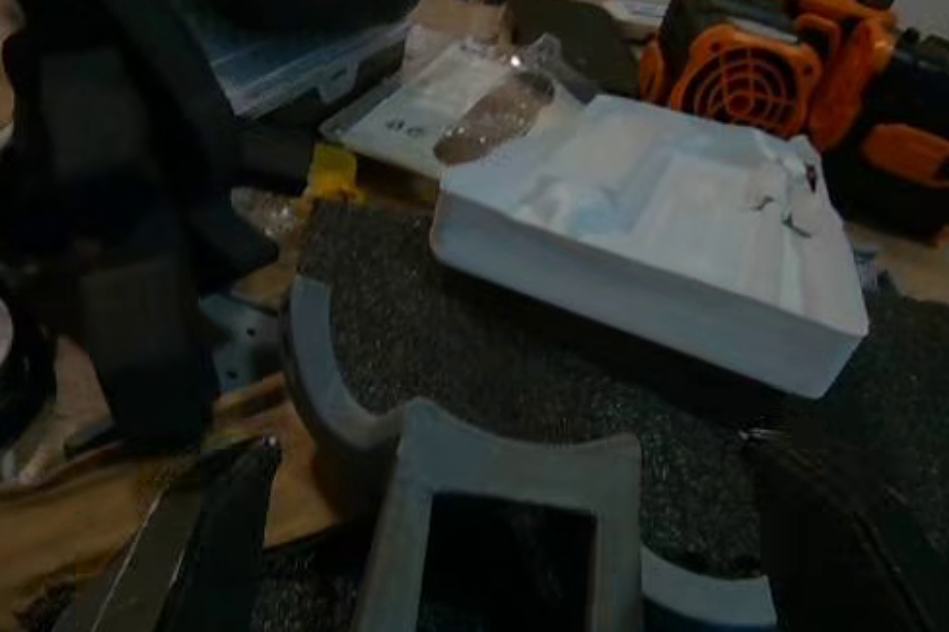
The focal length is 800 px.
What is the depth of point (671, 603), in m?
0.128
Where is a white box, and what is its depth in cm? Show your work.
Location: (664, 238)
Opposite edges: (491, 153), (859, 289)
Size in pixels = √((859 − 491)² + (289 − 153)²) = 392 px
Actual size ≈ 10.2 cm
Distance = focal length × actual size / size in pixels = 800 × 10.2 / 392 = 20.8 cm
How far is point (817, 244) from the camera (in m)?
0.224
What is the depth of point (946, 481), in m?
0.182
